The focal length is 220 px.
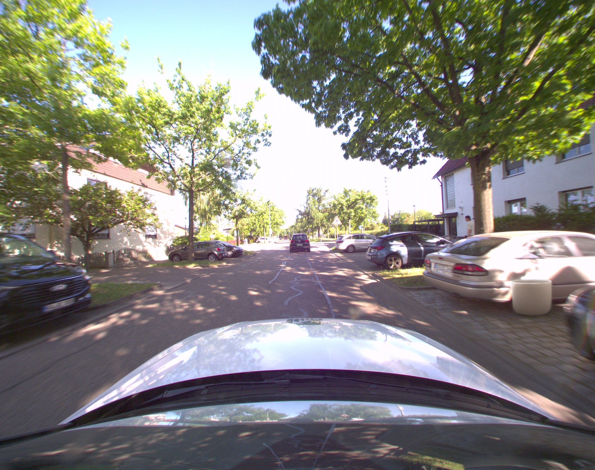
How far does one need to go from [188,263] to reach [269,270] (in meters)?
6.16

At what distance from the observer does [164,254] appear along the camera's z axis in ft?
59.0

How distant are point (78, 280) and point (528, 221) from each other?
14.1 m

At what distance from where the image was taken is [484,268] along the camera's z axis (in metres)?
3.91

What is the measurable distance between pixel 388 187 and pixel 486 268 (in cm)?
1955

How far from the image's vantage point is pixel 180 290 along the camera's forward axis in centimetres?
733

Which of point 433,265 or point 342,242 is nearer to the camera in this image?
point 433,265

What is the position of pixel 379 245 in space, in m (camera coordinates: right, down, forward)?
(3.17, 0.49, 9.08)

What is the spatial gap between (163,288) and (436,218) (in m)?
24.1

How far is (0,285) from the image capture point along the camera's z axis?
3537 millimetres

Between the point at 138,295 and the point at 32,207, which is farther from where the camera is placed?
the point at 32,207

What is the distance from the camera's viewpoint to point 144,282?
8588 mm

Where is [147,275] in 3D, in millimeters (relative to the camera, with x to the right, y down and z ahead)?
(-6958, 1869, 10036)

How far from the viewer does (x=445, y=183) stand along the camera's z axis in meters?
21.5

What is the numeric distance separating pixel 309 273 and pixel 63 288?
680 cm

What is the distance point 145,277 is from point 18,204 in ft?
28.9

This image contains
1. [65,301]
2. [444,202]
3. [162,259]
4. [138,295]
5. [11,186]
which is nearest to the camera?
[65,301]

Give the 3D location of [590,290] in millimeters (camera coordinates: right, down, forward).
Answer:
(3185, 622, 2451)

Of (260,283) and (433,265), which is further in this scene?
(260,283)

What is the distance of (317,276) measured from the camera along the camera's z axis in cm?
825

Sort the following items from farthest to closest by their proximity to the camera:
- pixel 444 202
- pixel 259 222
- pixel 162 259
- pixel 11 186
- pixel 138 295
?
1. pixel 259 222
2. pixel 444 202
3. pixel 162 259
4. pixel 11 186
5. pixel 138 295

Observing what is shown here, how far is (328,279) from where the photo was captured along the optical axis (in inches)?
299

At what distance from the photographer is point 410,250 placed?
8830mm
